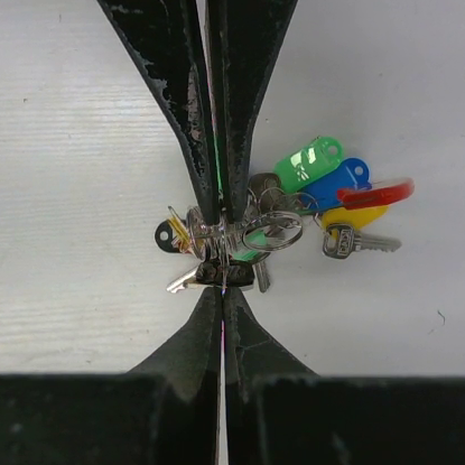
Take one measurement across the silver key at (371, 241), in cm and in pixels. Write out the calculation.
Physical span ≈ 5.1 cm
Edge pixels: (324, 241), (400, 241)
Apparent span = 400 - 324 = 76 px
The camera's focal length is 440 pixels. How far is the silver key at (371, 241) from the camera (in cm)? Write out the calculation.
Depth = focal length · physical span / apparent span = 440 · 5.1 / 76 = 29.5 cm
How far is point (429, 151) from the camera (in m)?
0.288
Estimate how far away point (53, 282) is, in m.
0.291
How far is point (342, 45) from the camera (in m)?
0.284
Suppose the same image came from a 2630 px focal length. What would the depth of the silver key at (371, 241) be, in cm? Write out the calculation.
Depth = focal length · physical span / apparent span = 2630 · 5.1 / 76 = 176.5 cm
